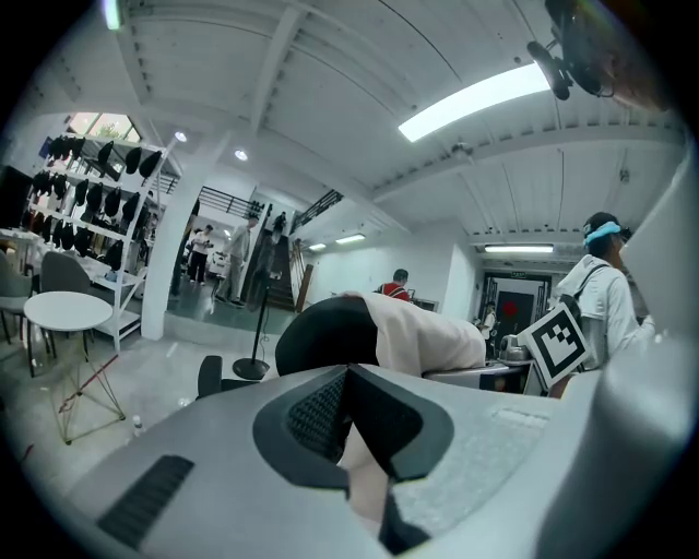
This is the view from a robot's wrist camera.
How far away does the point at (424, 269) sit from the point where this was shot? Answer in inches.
116.2 inches
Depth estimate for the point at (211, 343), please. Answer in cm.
166.5 centimetres
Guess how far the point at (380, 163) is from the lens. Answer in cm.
196.7 centimetres
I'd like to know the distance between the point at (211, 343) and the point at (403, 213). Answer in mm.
3815 millimetres
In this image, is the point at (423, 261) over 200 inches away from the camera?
no
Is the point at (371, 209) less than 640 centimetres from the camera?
yes
